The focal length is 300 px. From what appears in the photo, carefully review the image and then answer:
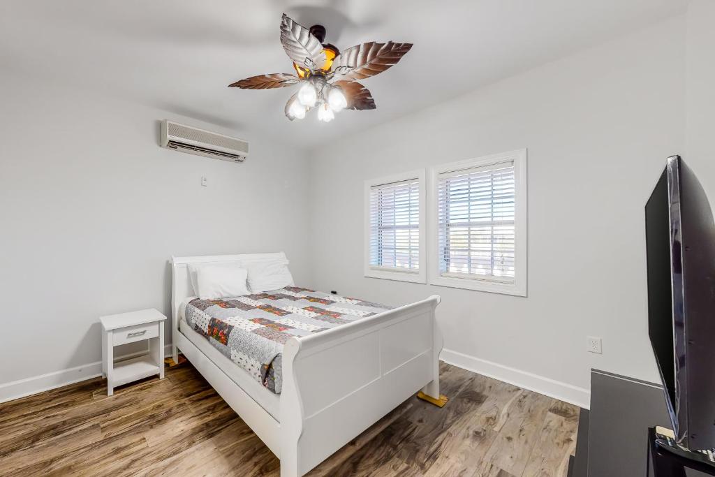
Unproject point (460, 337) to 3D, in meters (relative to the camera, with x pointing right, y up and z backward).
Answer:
(0.98, -0.94, -2.86)

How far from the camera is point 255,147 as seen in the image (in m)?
3.81

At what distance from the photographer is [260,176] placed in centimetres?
386

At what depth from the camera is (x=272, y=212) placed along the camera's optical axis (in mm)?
4008

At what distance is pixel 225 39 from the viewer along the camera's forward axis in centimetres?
201

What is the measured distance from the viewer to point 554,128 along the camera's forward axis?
2299mm

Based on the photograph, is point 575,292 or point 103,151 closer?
point 575,292

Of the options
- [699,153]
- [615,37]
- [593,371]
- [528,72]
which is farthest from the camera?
[528,72]

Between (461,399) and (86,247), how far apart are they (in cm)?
341

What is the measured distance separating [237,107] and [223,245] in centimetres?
152

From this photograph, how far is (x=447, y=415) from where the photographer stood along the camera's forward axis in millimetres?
2082

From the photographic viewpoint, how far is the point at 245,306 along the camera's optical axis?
106 inches

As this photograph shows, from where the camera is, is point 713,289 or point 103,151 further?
point 103,151

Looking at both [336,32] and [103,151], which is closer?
[336,32]

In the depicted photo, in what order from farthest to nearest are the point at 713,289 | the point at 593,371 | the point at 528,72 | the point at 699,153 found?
the point at 528,72, the point at 699,153, the point at 593,371, the point at 713,289

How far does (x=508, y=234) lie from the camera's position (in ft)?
8.41

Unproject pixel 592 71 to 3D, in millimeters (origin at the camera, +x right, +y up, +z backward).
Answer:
(1659, 1178, -2131)

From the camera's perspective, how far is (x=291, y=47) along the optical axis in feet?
5.67

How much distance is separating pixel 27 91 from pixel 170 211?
4.42 feet

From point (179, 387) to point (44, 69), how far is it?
273cm

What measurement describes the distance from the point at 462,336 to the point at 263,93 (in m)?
2.91

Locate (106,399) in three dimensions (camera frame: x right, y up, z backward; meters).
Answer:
(-1.93, -1.24, -2.32)

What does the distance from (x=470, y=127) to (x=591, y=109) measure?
2.91 ft
